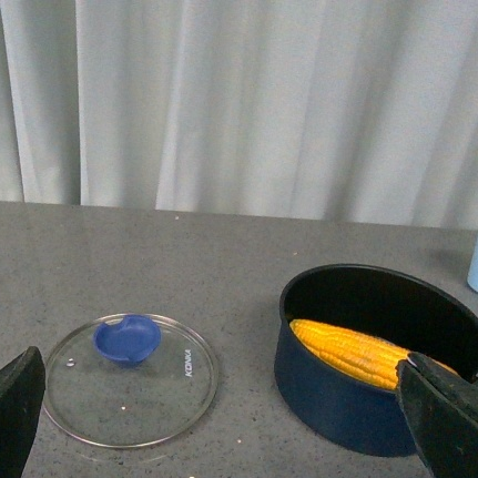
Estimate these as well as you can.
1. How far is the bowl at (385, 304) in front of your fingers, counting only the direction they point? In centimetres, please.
28.8
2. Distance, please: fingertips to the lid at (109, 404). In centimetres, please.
31.2
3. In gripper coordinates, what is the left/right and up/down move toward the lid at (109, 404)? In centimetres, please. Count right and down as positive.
[-6.8, +22.7]
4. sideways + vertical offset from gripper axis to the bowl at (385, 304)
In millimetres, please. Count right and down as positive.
[+200, +179]
